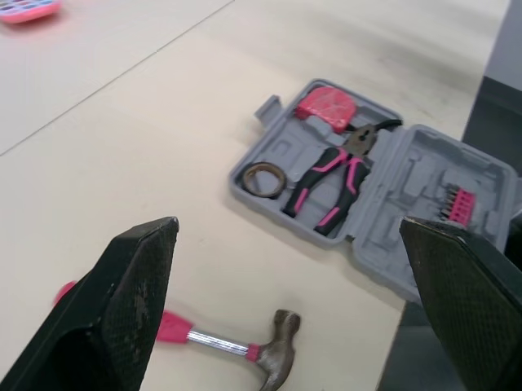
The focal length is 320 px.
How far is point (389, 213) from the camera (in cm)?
30.8
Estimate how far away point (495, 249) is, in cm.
7.1
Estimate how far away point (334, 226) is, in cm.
29.3
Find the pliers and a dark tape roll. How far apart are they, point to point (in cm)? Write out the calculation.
Pliers: pixel (351, 154), depth ≈ 33.6 cm
Dark tape roll: pixel (253, 169), depth ≈ 31.2 cm
Gap across the image ≈ 10.2 cm
Depth gap = 33.6 - 31.2 = 2.4 cm
Total distance = √(gap across the image² + depth gap²) = √(10.2² + 2.4²) = 10.5 cm
